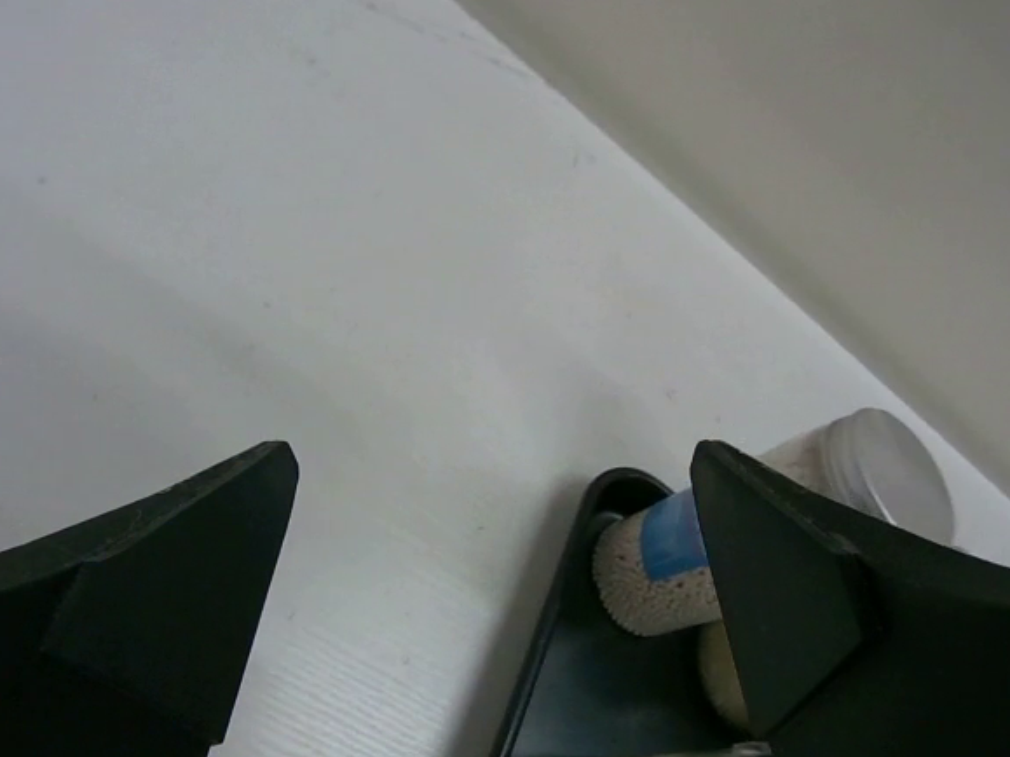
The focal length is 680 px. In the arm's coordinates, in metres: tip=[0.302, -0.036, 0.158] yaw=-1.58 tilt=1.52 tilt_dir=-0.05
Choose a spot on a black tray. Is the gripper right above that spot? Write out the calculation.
Black tray: at (600, 693)
Spot straight below the gripper: (272, 618)
Gap right in the picture ≈ 0.151 m
Gap up in the picture ≈ -0.010 m
Picture right, in the arm's axes = (cos(yaw), sin(yaw)) = (cos(-1.58), sin(-1.58)) = (-0.009, -1.000)
Picture up, in the arm's axes = (-sin(yaw), cos(yaw)) = (1.000, -0.009)
Move = gap right · picture right + gap up · picture up = 0.151 · (-0.009, -1.000) + (-0.010) · (1.000, -0.009) = (-0.011, -0.151) m
New position = tip + move = (0.302, -0.036) + (-0.011, -0.151) = (0.291, -0.187) m
Length of the move = √((-0.011)² + (-0.151)²) = 0.151 m
Lined up (within 0.02 m)? 0.151 ≥ 0.02, so no
